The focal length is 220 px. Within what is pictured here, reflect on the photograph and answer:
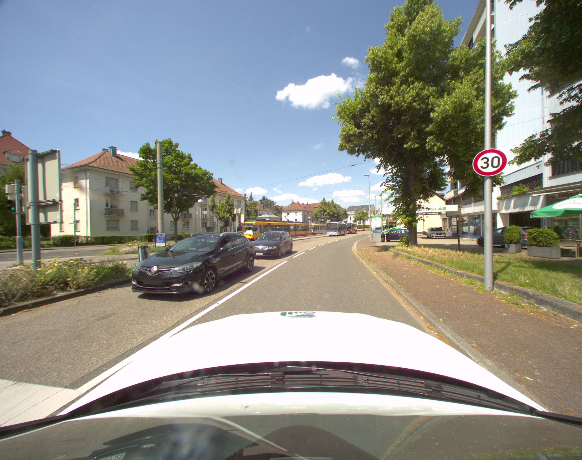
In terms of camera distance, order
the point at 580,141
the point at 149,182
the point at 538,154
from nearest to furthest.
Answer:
the point at 580,141
the point at 538,154
the point at 149,182

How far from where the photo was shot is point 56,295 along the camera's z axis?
4787 mm

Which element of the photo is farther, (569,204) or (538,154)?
(569,204)

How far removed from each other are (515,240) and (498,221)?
11.9m

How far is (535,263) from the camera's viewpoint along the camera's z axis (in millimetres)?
7015

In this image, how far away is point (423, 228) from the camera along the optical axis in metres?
54.5

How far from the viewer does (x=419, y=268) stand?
787 centimetres

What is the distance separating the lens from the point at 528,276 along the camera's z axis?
16.9 ft

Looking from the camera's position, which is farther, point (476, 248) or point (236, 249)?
point (476, 248)

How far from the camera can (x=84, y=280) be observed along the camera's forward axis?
5422 mm

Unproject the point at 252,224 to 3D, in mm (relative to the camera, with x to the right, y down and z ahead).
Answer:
(-6613, -633, 33397)

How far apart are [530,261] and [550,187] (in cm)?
1047

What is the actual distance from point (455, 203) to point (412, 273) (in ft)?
102

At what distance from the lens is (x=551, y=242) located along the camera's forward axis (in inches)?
382

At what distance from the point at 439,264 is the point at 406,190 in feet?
21.7

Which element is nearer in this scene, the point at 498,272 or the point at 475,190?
the point at 498,272

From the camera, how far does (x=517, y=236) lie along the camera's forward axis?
1165 cm

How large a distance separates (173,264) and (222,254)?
1.51m

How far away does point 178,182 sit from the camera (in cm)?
2398

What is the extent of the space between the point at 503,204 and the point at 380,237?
1095 cm

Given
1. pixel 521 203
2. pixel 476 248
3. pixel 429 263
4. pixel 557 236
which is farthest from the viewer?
pixel 521 203

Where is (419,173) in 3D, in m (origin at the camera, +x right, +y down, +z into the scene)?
(7.55, -3.27, 13.17)

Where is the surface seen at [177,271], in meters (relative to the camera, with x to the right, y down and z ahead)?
(-2.65, 0.96, 4.92)
